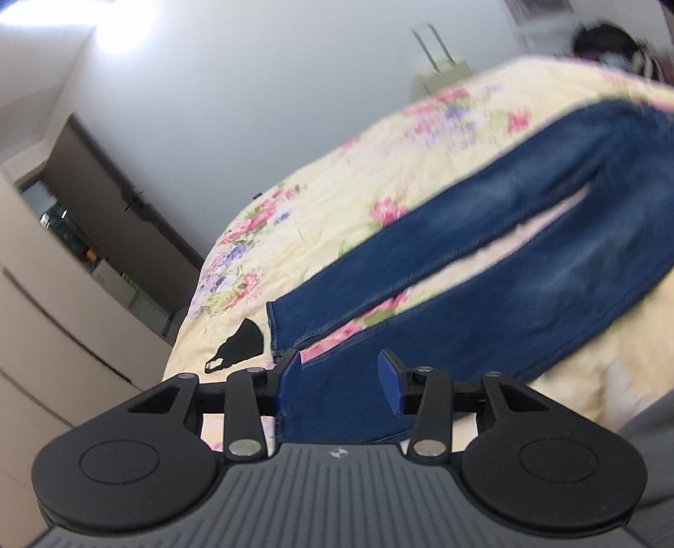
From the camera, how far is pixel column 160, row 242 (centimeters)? 237.1 centimeters
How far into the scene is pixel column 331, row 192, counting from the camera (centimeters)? 87.2 centimeters
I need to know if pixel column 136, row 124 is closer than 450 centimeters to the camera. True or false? True
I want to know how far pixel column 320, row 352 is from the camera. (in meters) 0.468 meters
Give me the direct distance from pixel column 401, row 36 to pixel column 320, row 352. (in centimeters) 225.4 centimeters
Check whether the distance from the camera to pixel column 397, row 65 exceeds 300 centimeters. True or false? False
